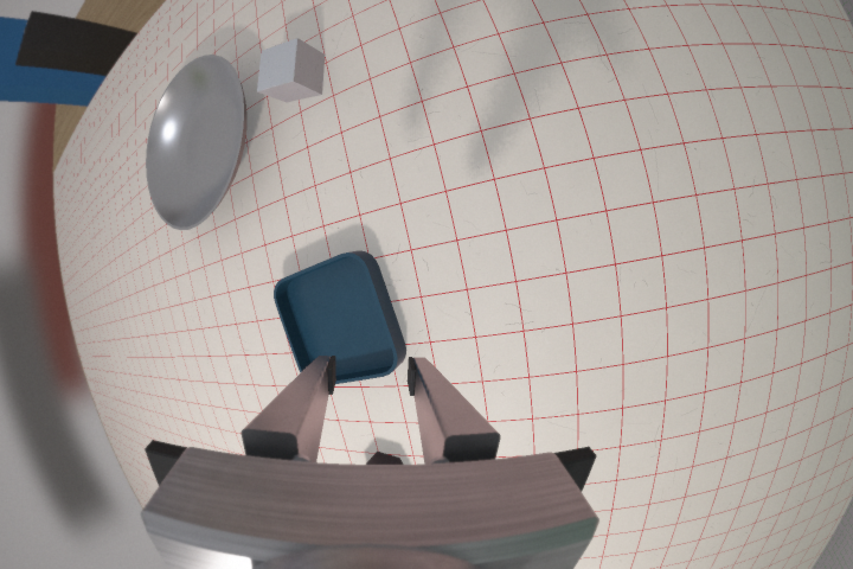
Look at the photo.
> you're the gripper. is the cube at (292, 71) less than 12 cm from your fingertips?
nope
> In the wrist image, what vertical offset does the bowl at (196, 141) have from the end effector's pointing axis? Use a full sentence.
Aligning the fingers with the bowl at (196, 141), as seen in the wrist camera, takes a vertical move of 15.9 cm up.
> How far from the tips of my gripper is the tray at (341, 317)? Use a full sentence.
From the fingertips, the distance to the tray at (341, 317) comes to 12.0 cm.
> How far are you from pixel (274, 216)? Measure from the fingertips. Tell me briefly.
Pixel (274, 216) lies roughly 18.9 cm from the fingertips.
> Along the gripper's pointing direction, how far is the fingertip plane from the bowl at (196, 141)? Use a full sentence.
The forward distance from the fingertips along the gripper's axis to the bowl at (196, 141) is 20.4 cm.
